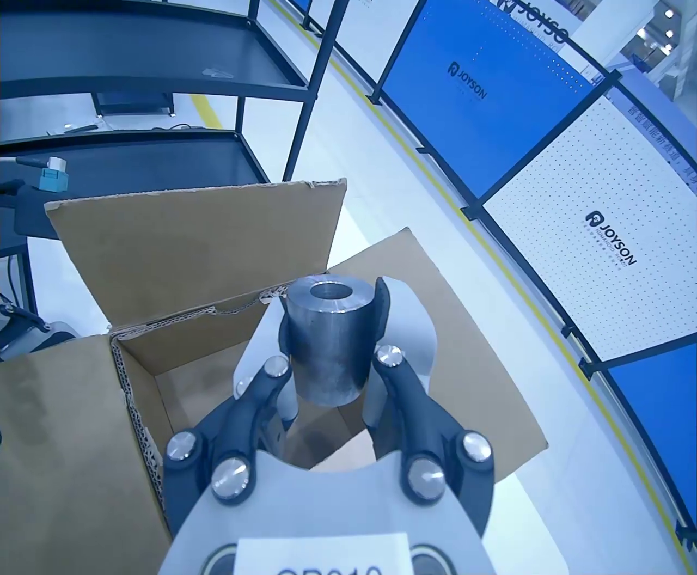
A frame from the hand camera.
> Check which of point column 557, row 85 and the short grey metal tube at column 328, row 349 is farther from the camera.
point column 557, row 85
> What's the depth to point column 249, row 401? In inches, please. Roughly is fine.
3
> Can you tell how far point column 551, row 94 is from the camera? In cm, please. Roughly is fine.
153
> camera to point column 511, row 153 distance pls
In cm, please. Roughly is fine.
183
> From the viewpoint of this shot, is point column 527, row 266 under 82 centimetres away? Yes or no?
No.
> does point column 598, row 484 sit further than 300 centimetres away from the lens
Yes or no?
No.
